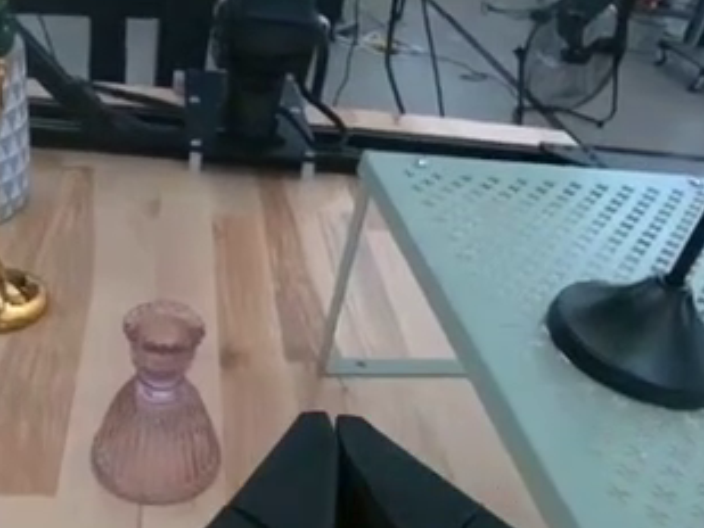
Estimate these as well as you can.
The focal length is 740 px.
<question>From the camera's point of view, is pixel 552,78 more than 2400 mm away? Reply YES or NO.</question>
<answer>YES</answer>
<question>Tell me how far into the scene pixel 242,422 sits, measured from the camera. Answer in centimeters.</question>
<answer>approximately 42.4 cm</answer>
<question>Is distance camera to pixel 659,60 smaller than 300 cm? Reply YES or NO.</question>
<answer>NO</answer>
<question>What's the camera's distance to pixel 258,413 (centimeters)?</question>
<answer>approximately 43.2 cm</answer>
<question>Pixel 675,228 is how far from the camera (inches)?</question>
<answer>approximately 15.6 in</answer>
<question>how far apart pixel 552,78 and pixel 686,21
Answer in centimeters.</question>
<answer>approximately 185.8 cm</answer>
